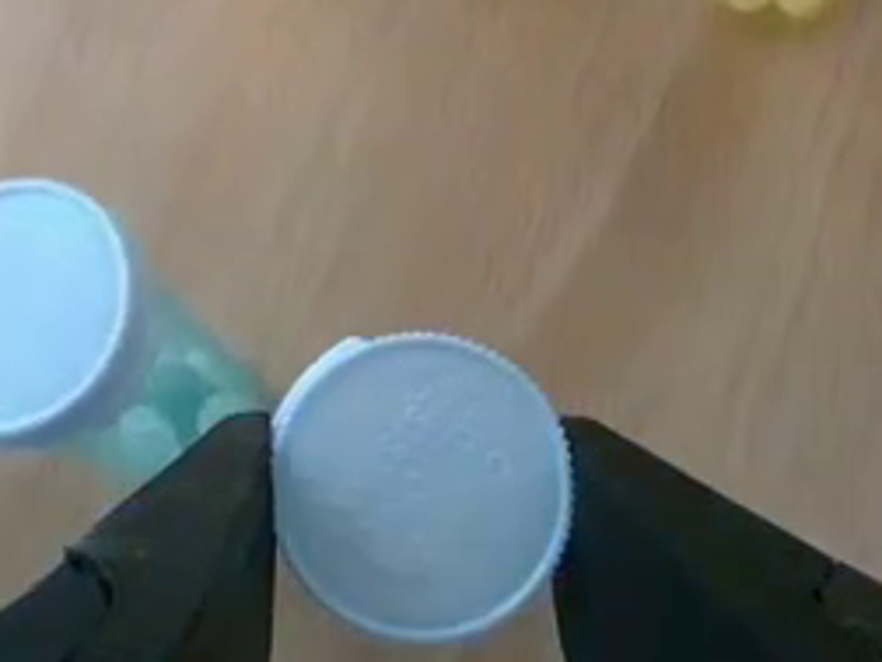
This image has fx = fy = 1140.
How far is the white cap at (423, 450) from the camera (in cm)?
9.6
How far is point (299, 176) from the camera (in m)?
0.17
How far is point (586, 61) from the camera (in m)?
0.17
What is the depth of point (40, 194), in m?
0.11
